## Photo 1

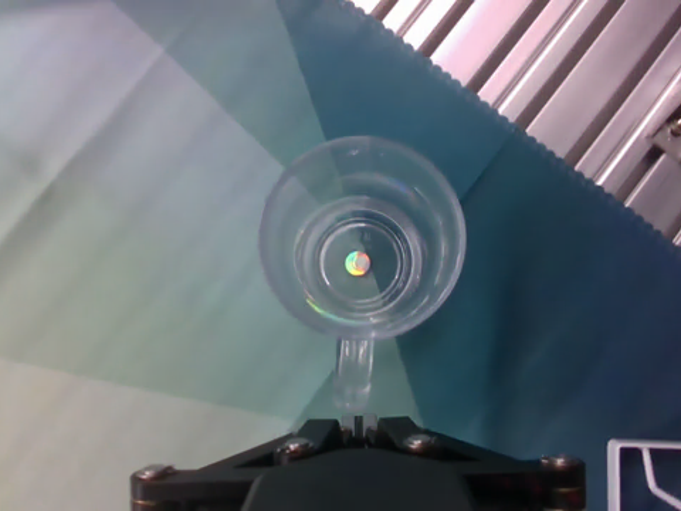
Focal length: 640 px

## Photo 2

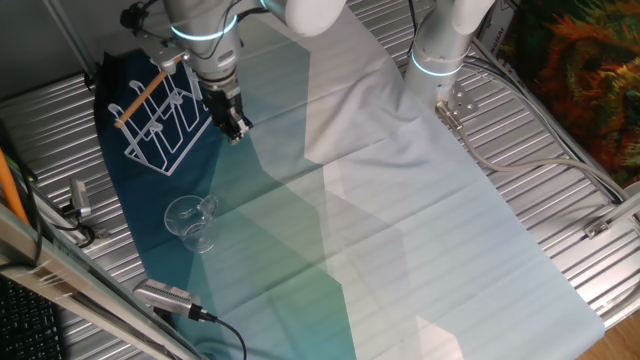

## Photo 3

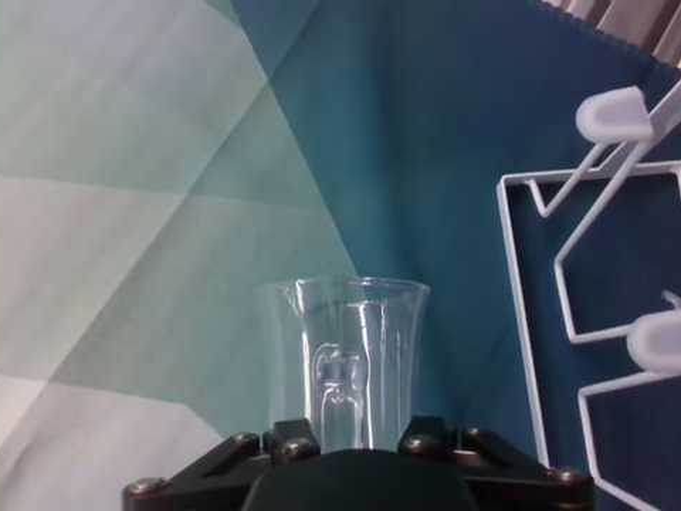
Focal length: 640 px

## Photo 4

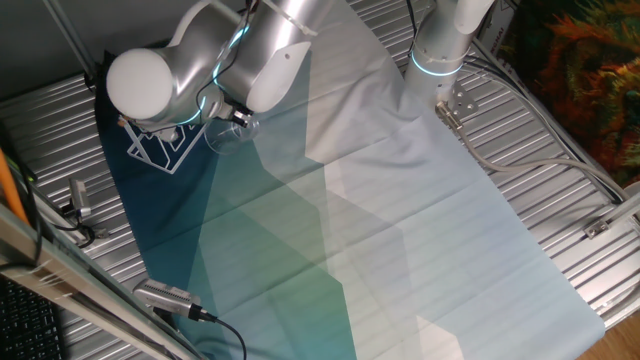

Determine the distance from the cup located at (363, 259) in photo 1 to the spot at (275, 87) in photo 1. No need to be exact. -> The vector from the cup located at (363, 259) in photo 1 to the spot at (275, 87) in photo 1 has a length of 5 inches.
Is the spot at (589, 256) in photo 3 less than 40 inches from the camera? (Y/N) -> Y
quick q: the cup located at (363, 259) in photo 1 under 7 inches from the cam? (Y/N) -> N
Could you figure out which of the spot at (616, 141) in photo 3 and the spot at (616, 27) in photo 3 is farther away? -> In terms of distance to the camera, between the spot at (616, 141) in photo 3 and the spot at (616, 27) in photo 3 the larger belongs to the spot at (616, 27) in photo 3.
